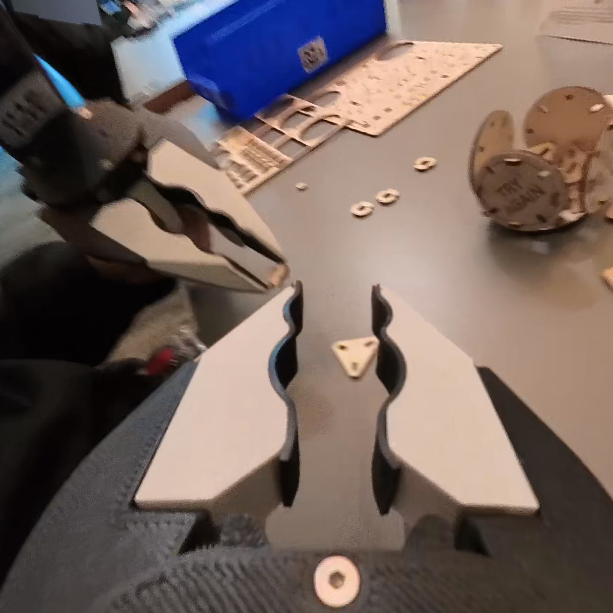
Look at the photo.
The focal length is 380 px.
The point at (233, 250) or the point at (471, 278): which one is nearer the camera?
the point at (471, 278)

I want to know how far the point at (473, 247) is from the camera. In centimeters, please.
24.5 cm

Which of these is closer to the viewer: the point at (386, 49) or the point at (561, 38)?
the point at (561, 38)

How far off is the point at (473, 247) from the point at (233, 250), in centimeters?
21.0 cm

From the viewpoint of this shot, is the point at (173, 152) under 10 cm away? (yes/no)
no

